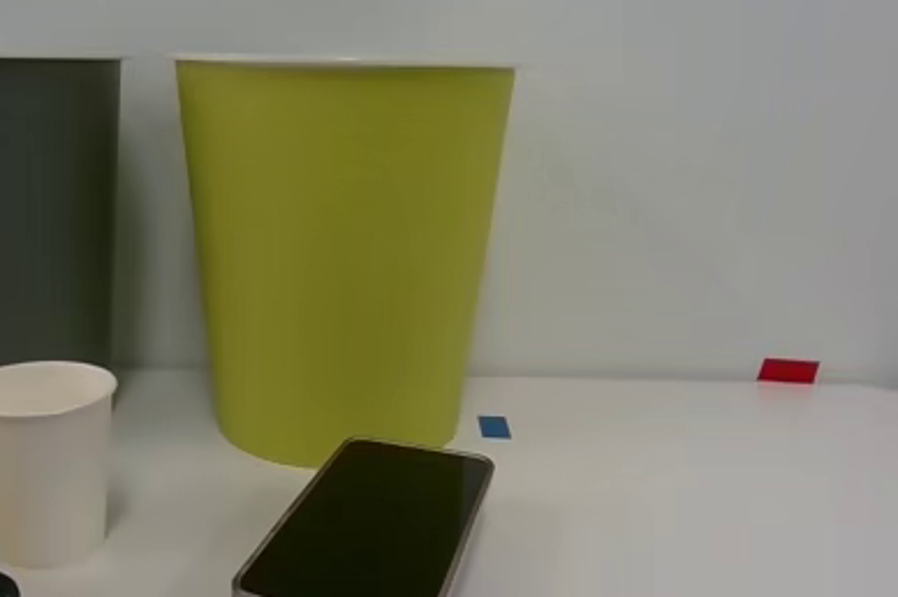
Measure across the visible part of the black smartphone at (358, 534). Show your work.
Real size ≈ 7.8 cm
Edge pixels: (284, 518), (460, 557)
Size in the image = √((460 − 284)² + (557 − 518)²) = 180 px
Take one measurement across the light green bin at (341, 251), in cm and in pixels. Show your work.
Real size ≈ 16.5 cm
Edge pixels: (200, 259), (482, 268)
Size in the image = √((482 − 200)² + (268 − 259)²) = 282 px
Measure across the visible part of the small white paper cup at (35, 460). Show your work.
Real size ≈ 10.0 cm
Edge pixels: (35, 362), (35, 565)
Size in the image = 565 − 362 = 203 px
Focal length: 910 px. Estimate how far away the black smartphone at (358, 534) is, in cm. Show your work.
Depth = focal length × real size / size in the image = 910 × 7.8 / 180 = 39.4 cm
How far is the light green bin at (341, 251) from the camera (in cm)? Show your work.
Depth = focal length × real size / size in the image = 910 × 16.5 / 282 = 53.2 cm
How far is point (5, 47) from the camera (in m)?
0.60
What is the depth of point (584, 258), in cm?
66.5
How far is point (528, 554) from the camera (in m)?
0.45
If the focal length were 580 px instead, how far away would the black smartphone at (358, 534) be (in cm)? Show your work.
Depth = focal length × real size / size in the image = 580 × 7.8 / 180 = 25.1 cm
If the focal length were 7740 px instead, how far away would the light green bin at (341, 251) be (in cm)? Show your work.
Depth = focal length × real size / size in the image = 7740 × 16.5 / 282 = 452.9 cm
